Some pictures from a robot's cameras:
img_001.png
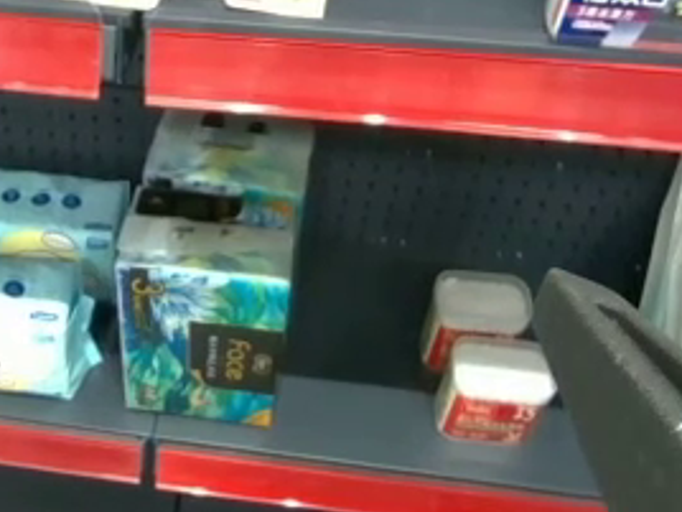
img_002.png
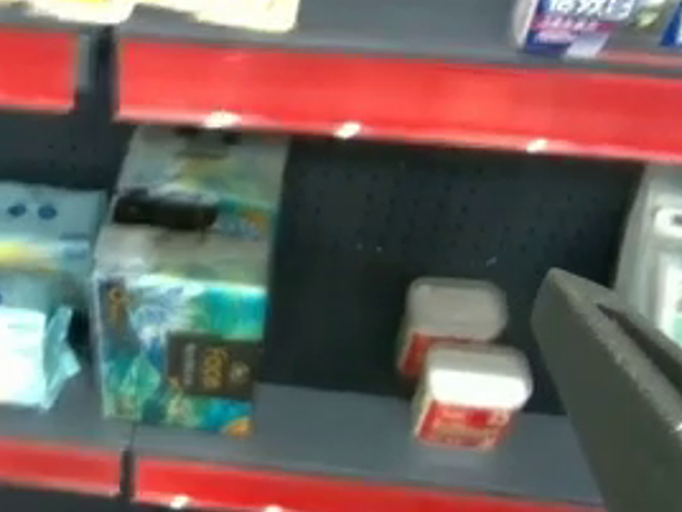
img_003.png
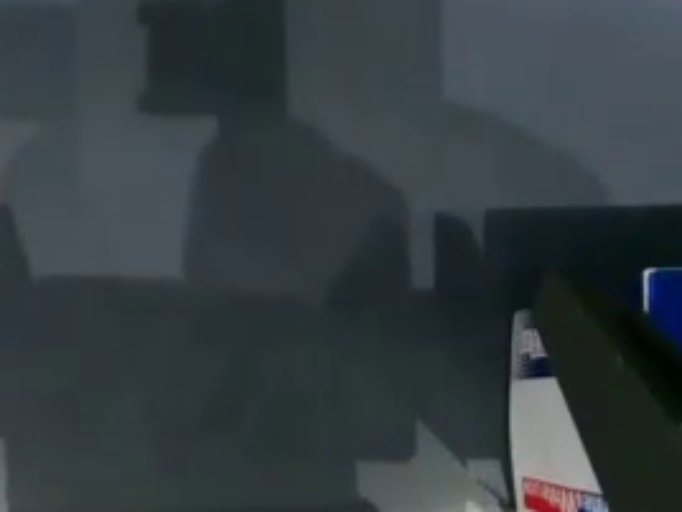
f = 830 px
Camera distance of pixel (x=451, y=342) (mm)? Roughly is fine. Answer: 180 mm.
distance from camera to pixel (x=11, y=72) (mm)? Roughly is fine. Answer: 178 mm.
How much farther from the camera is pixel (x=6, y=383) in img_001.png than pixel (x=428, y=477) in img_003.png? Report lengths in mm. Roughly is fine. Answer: 512 mm.
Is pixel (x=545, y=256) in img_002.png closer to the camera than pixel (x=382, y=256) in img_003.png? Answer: No.
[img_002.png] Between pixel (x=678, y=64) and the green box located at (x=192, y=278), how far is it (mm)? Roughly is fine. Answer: 321 mm.
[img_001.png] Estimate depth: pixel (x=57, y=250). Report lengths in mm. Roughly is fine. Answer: 720 mm.
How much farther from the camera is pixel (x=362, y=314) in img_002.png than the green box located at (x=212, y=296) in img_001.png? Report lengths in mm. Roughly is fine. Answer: 239 mm.
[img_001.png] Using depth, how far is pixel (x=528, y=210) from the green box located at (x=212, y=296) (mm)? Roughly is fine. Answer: 352 mm.
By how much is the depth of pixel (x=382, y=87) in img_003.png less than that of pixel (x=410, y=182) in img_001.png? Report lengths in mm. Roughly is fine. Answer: 628 mm.
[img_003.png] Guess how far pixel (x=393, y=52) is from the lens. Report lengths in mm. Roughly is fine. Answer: 190 mm.
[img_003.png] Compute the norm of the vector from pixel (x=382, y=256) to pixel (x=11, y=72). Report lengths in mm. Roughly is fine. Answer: 91 mm.
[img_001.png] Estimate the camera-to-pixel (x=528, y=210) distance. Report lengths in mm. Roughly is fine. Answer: 839 mm.
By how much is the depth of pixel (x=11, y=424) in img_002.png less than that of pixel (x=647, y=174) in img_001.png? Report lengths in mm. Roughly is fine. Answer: 138 mm.
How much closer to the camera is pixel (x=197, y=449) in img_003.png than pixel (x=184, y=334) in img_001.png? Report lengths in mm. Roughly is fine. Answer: 477 mm.
